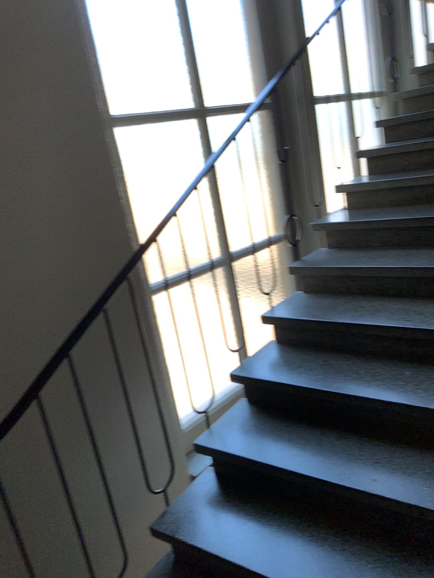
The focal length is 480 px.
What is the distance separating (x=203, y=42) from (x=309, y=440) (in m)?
2.12

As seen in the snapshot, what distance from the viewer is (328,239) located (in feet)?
8.86

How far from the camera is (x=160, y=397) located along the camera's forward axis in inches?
89.5

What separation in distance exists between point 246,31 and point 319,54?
97cm

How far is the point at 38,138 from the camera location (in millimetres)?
1770

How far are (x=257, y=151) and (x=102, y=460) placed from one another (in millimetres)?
2133

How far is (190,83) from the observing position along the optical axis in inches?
103

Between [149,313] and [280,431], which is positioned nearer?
[280,431]

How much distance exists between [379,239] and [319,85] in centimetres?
171

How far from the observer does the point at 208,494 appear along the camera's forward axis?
6.17 ft

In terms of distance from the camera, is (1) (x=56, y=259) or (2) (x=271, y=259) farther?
(2) (x=271, y=259)

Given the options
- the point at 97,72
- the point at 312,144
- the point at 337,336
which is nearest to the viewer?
the point at 97,72

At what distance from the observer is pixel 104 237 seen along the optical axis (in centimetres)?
202

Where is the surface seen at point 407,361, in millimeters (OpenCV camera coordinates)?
(777, 320, 1964)

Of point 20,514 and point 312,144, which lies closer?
point 20,514

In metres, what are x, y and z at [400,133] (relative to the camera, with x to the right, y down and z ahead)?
(1.21, -0.99, 3.18)

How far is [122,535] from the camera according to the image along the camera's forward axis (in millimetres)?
2166

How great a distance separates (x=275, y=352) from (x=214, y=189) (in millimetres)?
808

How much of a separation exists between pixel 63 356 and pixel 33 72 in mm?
1042

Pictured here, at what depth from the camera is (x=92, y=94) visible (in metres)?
1.94

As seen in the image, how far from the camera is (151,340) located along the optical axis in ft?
7.22

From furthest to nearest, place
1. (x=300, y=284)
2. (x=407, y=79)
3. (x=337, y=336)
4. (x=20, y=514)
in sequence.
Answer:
(x=407, y=79), (x=300, y=284), (x=337, y=336), (x=20, y=514)

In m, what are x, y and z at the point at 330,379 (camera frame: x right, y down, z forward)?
(0.46, 0.39, 1.96)
